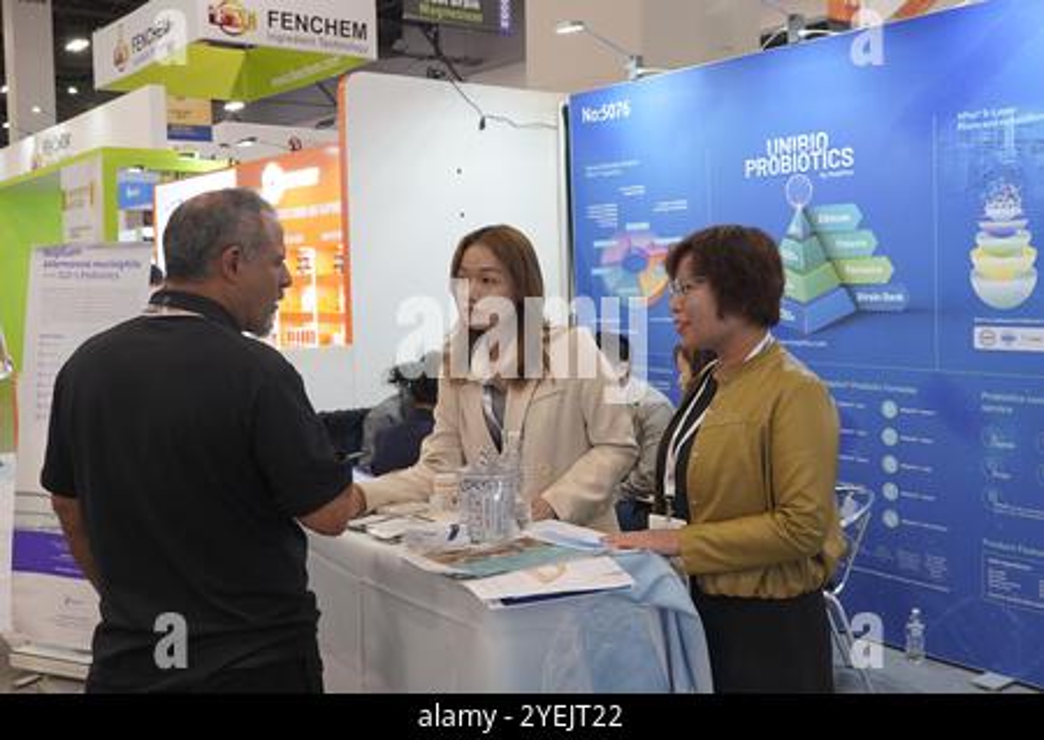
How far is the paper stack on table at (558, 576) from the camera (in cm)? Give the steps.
Edges: (469, 590), (624, 570)
Physical span ≈ 25.5 cm
Span in pixels = √((624 − 469)² + (590 − 570)²) = 156 px
Focal length ≈ 1080 px
Distance = focal length × physical span / span in pixels = 1080 × 25.5 / 156 = 176.5 cm
